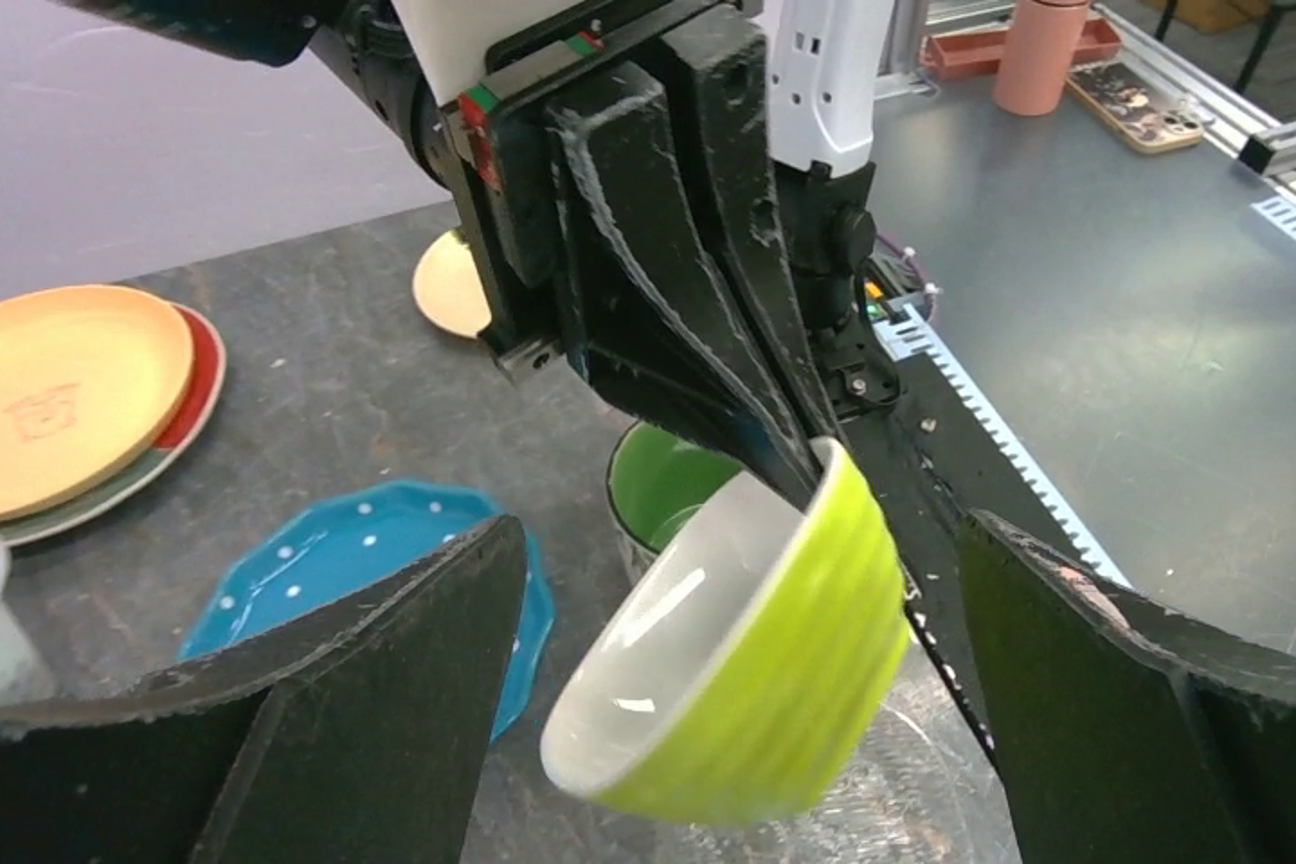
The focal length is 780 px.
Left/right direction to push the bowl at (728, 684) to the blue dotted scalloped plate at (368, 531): left.
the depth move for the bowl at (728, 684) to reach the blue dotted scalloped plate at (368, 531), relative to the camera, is farther
